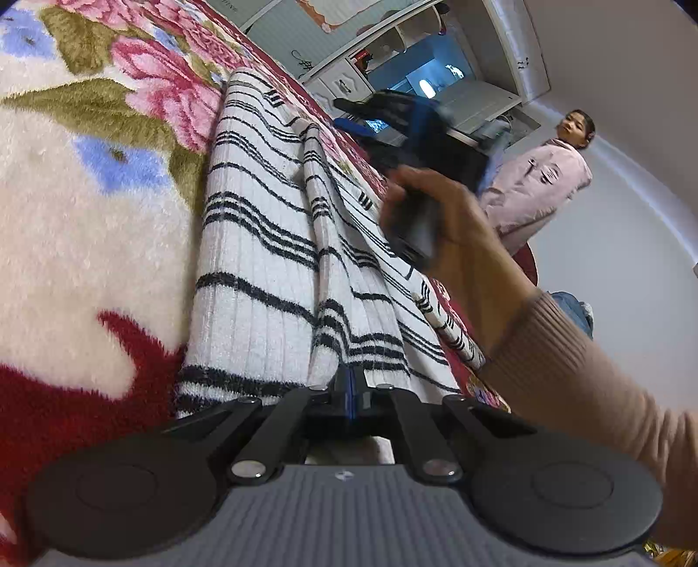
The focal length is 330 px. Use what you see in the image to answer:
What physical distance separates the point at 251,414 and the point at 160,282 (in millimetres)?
60

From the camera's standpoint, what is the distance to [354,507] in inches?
1.96

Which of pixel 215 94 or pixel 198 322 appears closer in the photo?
pixel 198 322

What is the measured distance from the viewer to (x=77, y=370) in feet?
0.206

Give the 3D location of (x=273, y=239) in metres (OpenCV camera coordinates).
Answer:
(-0.036, -0.029, 0.165)

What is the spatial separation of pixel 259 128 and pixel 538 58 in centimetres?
318.5

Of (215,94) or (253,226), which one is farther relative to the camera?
(215,94)

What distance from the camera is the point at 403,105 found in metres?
0.284

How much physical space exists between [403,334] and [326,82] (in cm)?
229.1

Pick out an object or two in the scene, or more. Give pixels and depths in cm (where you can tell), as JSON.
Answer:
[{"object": "floral blanket", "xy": [87, 217], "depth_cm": 8.8}, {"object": "pink jacket", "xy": [536, 187]}]

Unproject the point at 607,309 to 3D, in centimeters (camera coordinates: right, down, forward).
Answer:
(166.0, 8.3, 154.2)

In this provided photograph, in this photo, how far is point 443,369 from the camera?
0.312 meters

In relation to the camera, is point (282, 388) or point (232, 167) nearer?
point (282, 388)

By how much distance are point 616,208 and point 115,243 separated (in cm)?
264.5

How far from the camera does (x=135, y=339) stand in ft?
0.280

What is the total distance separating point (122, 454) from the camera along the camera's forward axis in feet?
0.178

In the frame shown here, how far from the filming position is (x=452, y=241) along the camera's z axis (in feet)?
0.826

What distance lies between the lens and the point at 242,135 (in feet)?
0.691
